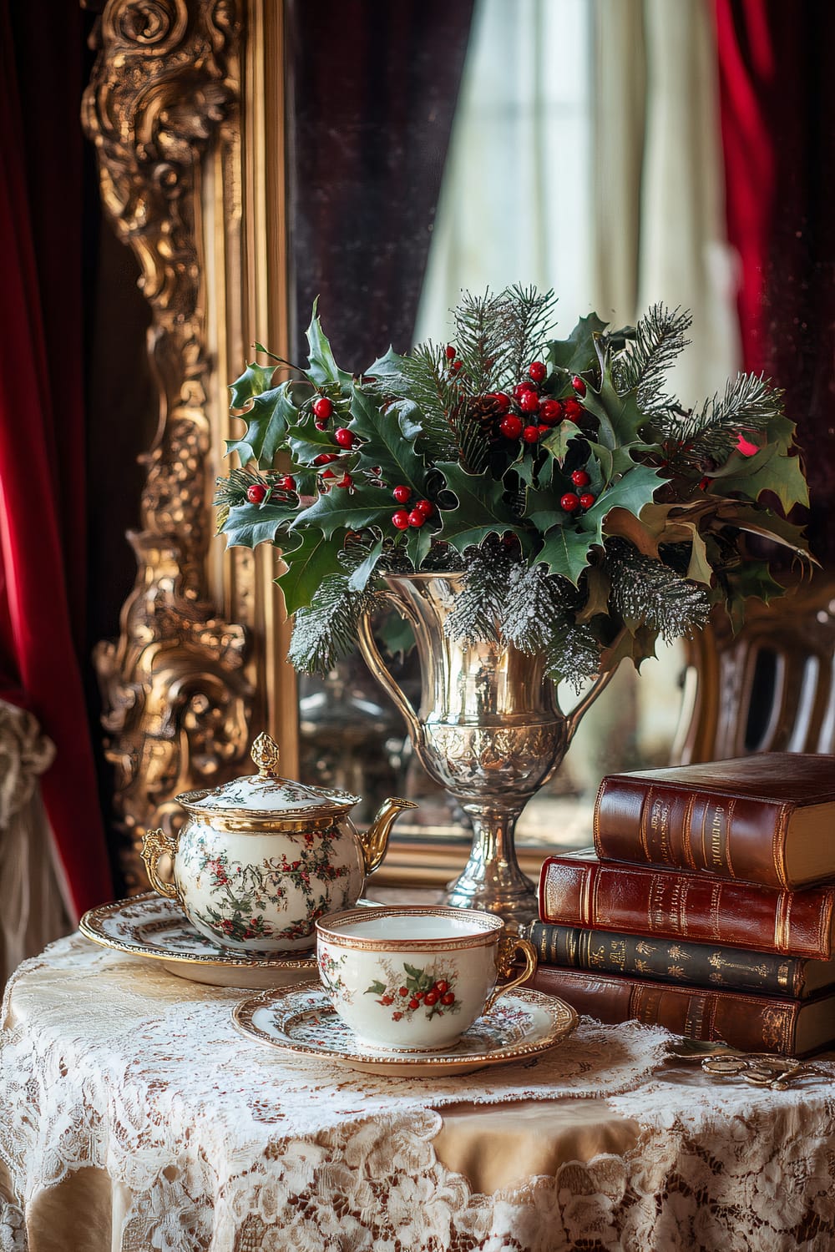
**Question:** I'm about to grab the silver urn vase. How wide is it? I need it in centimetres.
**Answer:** Just about 11.7 centimeters.

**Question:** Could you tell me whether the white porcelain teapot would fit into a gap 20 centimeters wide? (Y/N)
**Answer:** Y

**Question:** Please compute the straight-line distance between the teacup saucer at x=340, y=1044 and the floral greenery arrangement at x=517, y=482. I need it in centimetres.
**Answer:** Approximately 32.2 centimeters.

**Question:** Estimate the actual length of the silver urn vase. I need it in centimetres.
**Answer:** 20.6 centimeters, roughly.

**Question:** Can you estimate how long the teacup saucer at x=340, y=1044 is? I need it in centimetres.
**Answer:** Roughly 16.2 centimeters.

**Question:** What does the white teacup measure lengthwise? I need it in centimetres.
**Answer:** I'd put the white teacup at 9.9 centimeters.

